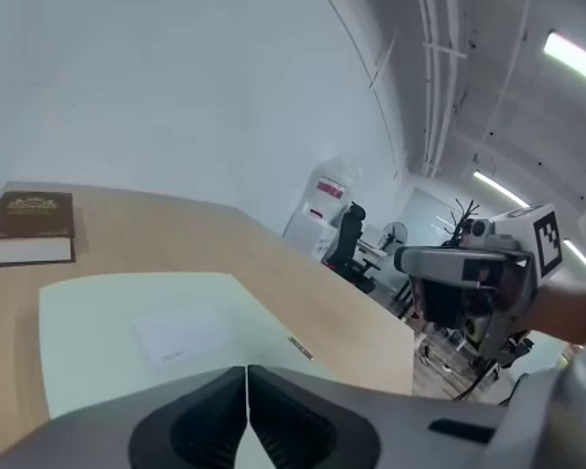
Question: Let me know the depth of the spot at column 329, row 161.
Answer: Roughly 157.7 centimetres.

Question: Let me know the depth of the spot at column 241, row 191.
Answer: Roughly 109.5 centimetres.

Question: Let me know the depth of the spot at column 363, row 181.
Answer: Roughly 252.9 centimetres.

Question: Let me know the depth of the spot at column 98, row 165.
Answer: Roughly 48.4 centimetres.

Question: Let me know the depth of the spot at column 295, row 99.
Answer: Roughly 108.5 centimetres.

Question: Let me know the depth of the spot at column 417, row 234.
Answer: Roughly 460.9 centimetres.

